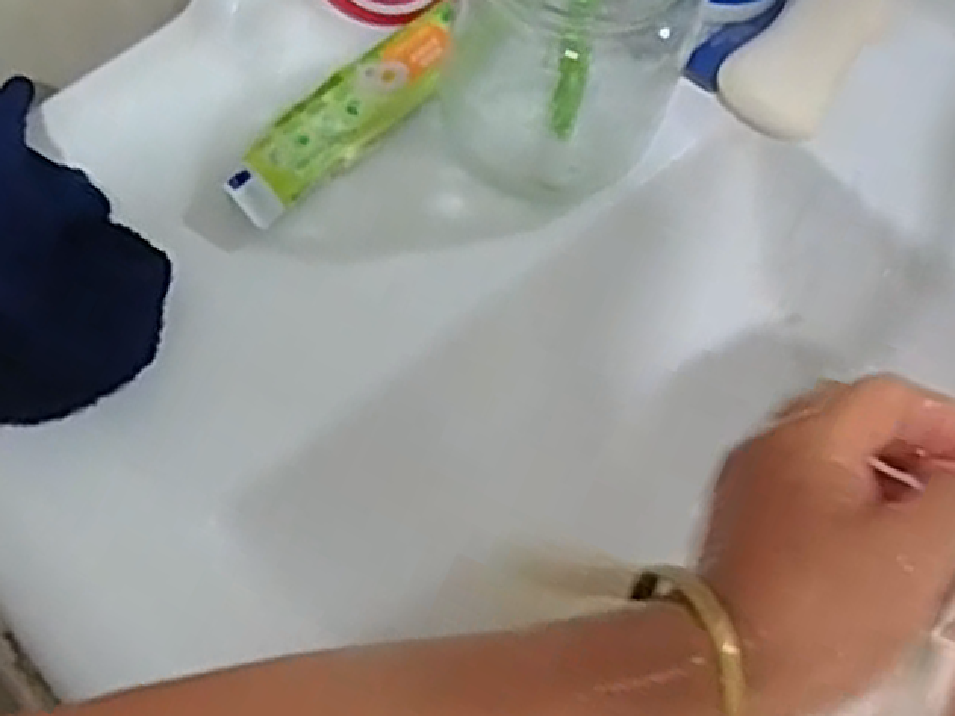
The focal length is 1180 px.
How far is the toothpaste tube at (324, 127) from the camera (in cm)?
45.6
